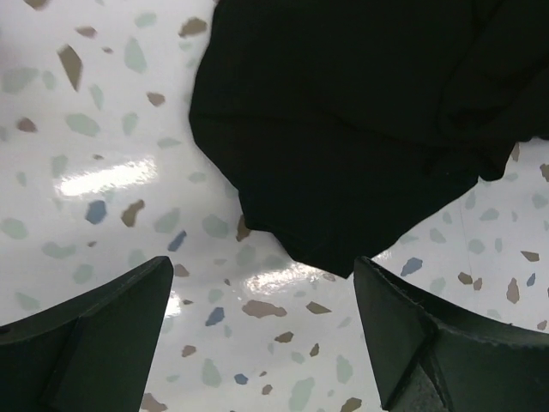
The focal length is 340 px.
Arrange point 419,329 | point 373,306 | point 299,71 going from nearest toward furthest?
point 419,329 → point 373,306 → point 299,71

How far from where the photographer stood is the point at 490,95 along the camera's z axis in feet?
0.640

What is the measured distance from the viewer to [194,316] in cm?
22.6

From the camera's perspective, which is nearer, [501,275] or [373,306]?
[373,306]

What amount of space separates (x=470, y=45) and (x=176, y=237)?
0.225m

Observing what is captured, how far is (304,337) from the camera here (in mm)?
240

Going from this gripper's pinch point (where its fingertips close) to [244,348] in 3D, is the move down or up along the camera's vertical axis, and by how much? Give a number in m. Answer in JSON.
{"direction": "down", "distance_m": 0.074}

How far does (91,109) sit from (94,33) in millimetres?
47

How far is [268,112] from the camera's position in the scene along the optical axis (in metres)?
0.204

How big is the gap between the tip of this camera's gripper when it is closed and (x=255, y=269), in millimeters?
86

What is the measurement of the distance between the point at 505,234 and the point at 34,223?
1.109 feet

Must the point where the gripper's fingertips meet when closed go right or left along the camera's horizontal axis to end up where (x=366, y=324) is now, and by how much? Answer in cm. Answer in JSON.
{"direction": "right", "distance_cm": 4.2}

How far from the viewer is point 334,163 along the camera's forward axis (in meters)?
0.217

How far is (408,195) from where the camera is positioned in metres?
0.235

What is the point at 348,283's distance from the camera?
244 millimetres

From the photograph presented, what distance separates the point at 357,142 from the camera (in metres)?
0.222

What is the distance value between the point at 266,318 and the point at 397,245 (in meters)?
0.110

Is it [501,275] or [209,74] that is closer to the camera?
[209,74]

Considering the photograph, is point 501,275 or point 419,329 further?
point 501,275

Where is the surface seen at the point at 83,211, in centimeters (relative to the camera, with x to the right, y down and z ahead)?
(-12.5, 0.2, 21.1)

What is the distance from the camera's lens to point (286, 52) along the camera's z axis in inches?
7.71

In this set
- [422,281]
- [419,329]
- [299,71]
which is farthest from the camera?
[422,281]

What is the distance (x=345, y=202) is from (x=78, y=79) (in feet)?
0.616

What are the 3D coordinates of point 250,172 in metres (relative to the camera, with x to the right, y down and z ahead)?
(-0.018, -0.022, 0.204)

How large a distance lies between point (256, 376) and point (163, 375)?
0.064 metres

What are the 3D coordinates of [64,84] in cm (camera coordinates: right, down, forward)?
(-13.3, -7.7, 20.5)

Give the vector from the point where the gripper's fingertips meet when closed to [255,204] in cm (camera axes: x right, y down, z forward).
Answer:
(-0.7, -2.7, 5.3)
